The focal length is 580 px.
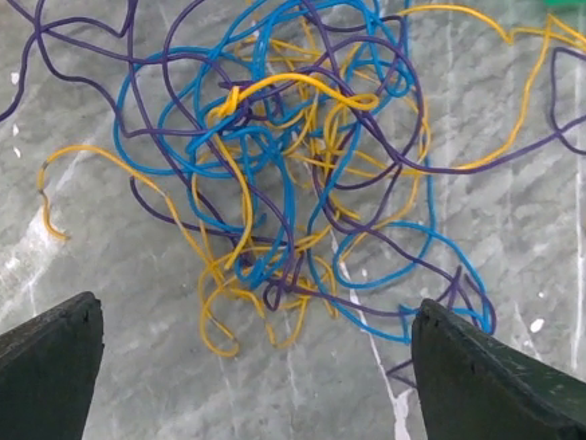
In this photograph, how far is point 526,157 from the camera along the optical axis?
290 mm

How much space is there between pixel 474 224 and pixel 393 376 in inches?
3.24

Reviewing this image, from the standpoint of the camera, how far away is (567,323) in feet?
0.966

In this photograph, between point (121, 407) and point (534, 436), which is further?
point (121, 407)

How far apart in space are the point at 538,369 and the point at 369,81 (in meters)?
0.193

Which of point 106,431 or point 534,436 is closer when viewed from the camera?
point 534,436

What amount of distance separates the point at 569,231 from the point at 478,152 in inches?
2.57

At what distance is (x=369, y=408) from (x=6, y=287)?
0.165 meters

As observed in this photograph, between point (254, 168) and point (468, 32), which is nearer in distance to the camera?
point (254, 168)

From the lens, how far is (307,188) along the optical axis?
25.9 cm

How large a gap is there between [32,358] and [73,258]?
0.135 meters

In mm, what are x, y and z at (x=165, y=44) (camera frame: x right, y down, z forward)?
(-54, -73, 244)

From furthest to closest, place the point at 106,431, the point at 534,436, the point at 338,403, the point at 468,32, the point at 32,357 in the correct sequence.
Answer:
the point at 468,32 → the point at 338,403 → the point at 106,431 → the point at 32,357 → the point at 534,436

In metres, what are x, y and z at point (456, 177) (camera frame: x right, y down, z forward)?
(0.078, -0.020, 0.280)

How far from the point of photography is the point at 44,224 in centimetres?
22.9

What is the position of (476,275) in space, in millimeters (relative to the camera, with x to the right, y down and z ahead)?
(89, 27, 281)

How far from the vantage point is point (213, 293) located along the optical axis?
9.72 inches

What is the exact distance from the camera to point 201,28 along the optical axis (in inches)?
9.80

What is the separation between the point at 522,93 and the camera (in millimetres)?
291

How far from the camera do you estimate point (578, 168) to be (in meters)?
0.299

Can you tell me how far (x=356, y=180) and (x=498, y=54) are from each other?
0.322ft

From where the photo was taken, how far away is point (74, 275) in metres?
0.232

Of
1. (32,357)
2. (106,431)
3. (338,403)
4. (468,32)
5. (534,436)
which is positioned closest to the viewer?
(534,436)
